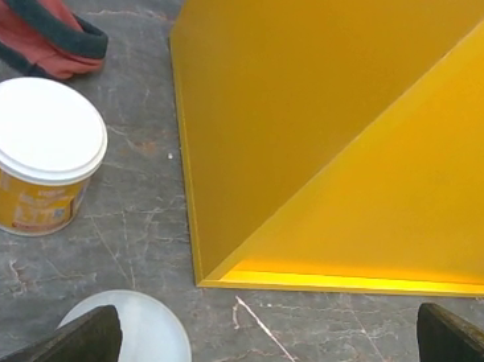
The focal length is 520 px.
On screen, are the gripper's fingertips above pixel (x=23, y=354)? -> Yes.
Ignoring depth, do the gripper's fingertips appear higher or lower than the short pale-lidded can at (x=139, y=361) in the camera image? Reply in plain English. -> In the camera image, the gripper's fingertips appear higher than the short pale-lidded can at (x=139, y=361).
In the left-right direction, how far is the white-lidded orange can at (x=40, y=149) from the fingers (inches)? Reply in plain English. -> That's 4.7 inches left.
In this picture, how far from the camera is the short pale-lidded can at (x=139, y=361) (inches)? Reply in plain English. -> That's 9.9 inches.
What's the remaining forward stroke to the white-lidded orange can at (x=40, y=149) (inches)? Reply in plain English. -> The white-lidded orange can at (x=40, y=149): 5.2 inches.
